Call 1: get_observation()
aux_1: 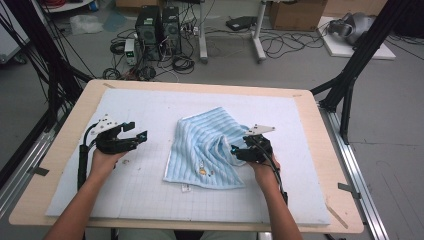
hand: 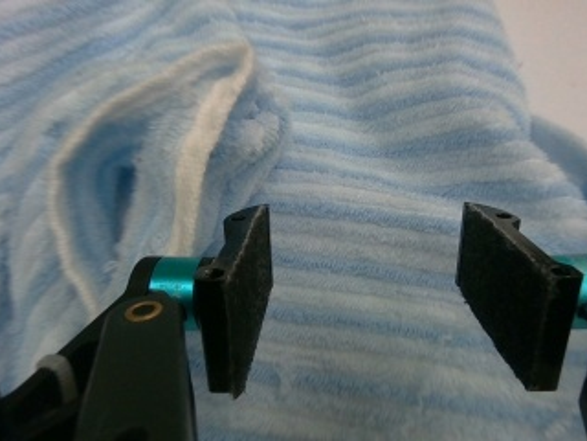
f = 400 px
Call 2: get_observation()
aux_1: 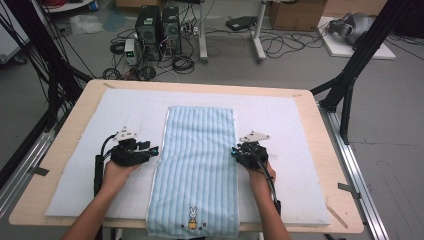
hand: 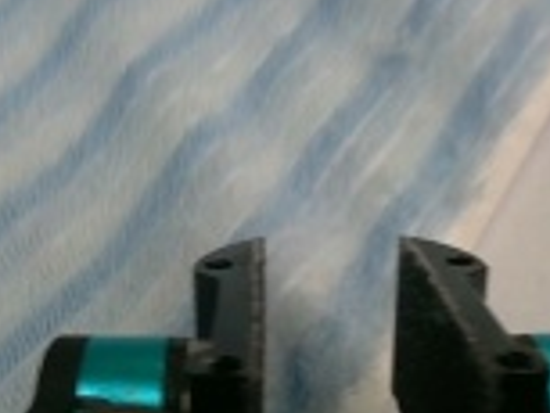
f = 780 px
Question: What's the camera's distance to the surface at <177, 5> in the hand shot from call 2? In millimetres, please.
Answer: 166

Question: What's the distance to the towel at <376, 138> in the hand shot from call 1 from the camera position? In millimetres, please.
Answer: 146

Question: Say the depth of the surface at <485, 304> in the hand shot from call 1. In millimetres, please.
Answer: 84

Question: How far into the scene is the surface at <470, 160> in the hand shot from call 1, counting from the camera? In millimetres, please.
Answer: 135

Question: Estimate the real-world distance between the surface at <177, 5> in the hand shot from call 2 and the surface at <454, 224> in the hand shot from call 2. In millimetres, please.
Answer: 74

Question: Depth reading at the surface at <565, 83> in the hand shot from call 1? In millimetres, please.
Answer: 171

